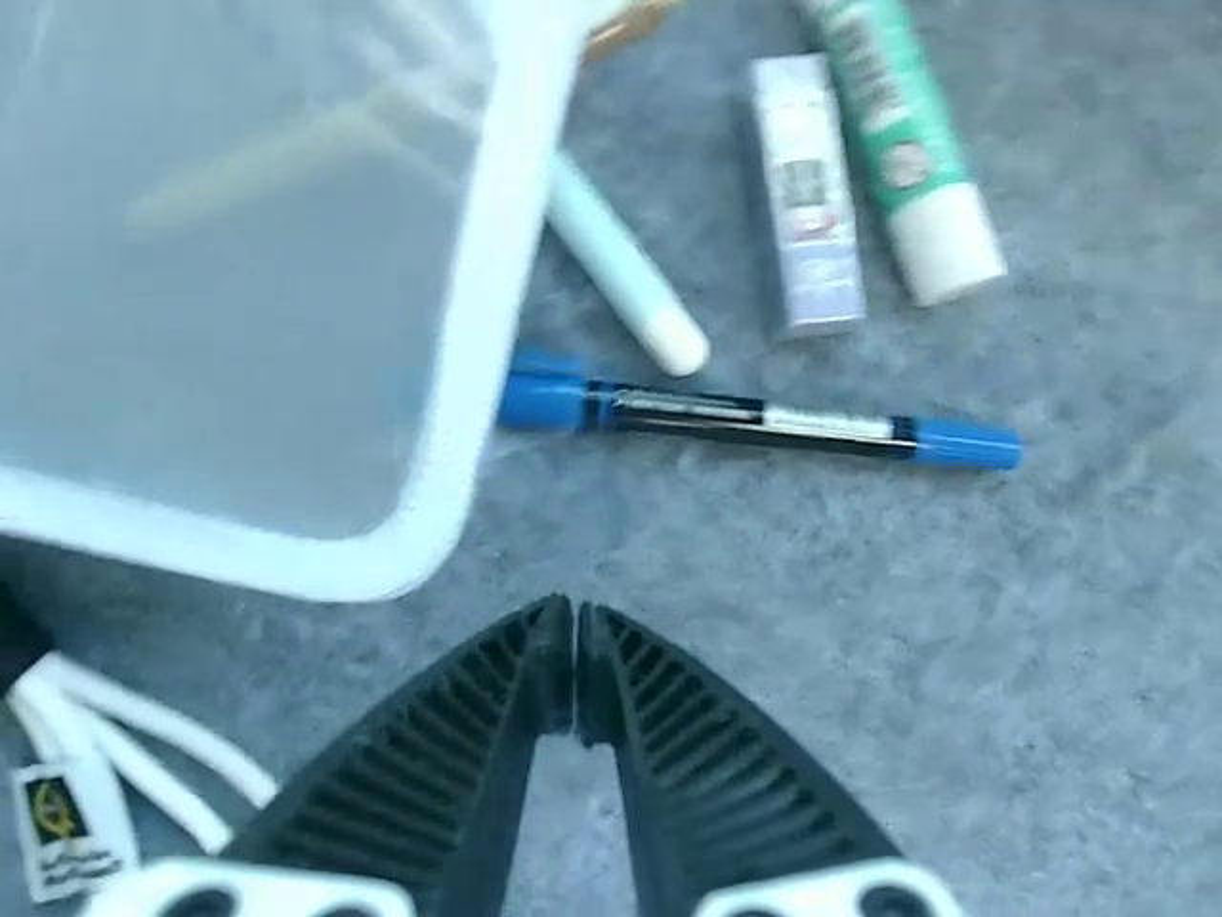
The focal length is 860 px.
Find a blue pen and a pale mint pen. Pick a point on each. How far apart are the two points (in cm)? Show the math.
Blue pen: at (764, 415), depth ≈ 19.2 cm
Pale mint pen: at (621, 289), depth ≈ 19.0 cm
Gap in the image plane ≈ 4.2 cm
Depth gap = 19.2 − 19.0 = 0.2 cm
Straight-line distance = √(gap in the image plane² + depth gap²) = √(4.2² + 0.2²) = 4.2 cm
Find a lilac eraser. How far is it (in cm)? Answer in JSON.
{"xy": [804, 190], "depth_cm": 18.7}
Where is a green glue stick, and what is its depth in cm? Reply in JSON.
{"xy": [886, 132], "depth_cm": 18.9}
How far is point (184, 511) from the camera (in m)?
0.188
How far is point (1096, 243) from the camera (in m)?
0.208
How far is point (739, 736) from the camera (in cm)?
9.8
